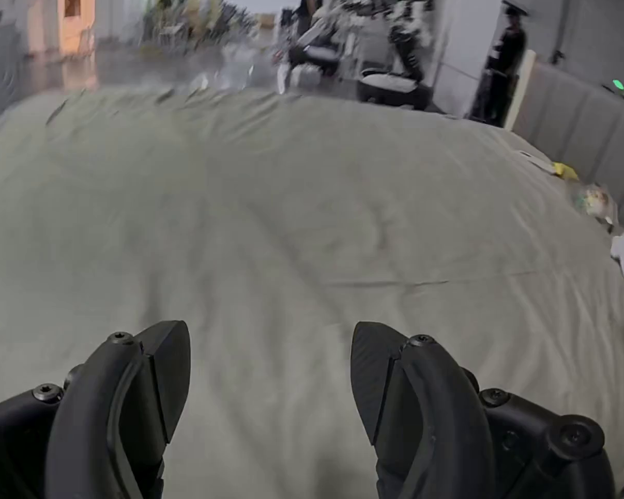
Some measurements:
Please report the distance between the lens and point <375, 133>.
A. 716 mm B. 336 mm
A
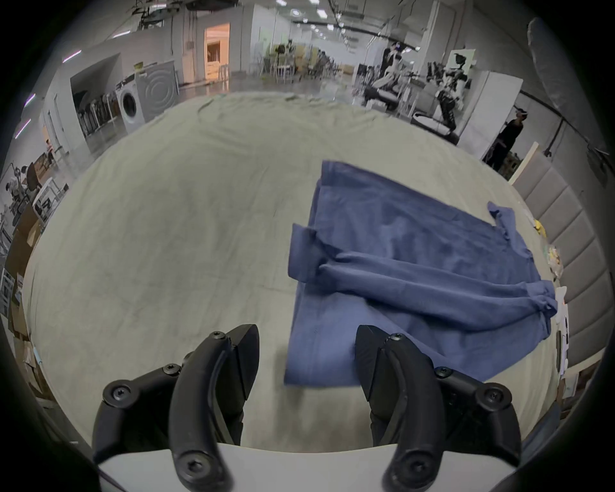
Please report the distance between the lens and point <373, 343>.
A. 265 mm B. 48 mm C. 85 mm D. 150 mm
C
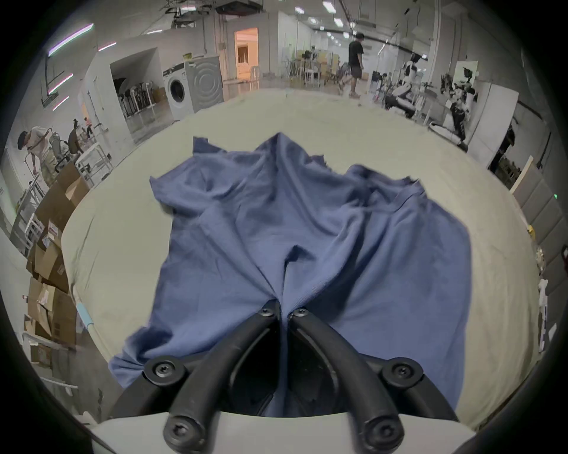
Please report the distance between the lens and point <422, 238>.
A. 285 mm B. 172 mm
B
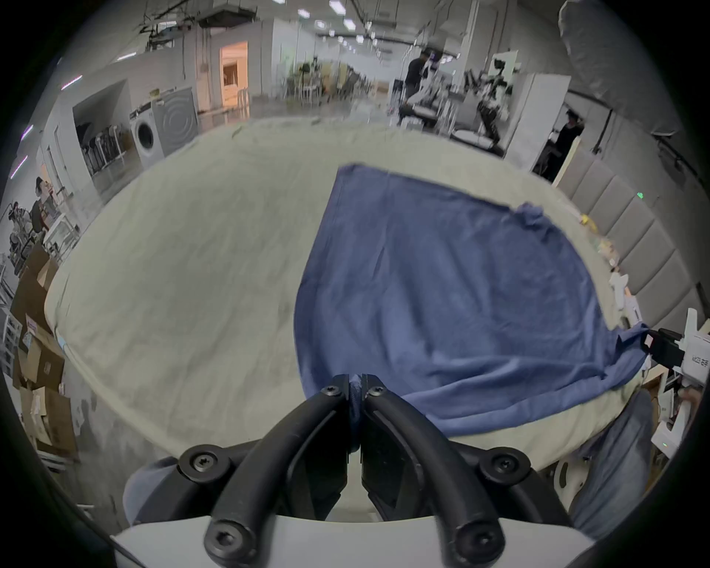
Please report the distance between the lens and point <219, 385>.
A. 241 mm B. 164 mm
B
